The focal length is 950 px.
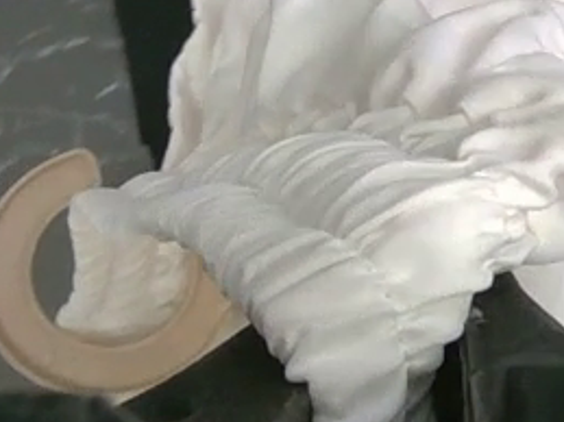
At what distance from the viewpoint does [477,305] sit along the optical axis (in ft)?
0.330

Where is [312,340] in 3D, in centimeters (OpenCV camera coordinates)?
(0.3, 1.1, 8.7)

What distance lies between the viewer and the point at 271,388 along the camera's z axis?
0.083 metres

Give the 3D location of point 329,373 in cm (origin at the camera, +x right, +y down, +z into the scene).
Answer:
(0.5, 1.4, 8.6)

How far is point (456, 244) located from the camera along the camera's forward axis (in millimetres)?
96

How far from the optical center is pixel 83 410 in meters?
0.043

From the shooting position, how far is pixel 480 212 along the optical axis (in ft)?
0.325

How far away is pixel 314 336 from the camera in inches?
3.43

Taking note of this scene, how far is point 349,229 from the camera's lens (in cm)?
9.7

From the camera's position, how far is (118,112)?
418 mm

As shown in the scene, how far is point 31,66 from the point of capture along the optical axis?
0.423 meters

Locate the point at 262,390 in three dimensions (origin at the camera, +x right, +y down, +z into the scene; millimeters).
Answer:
(-1, 15, 83)
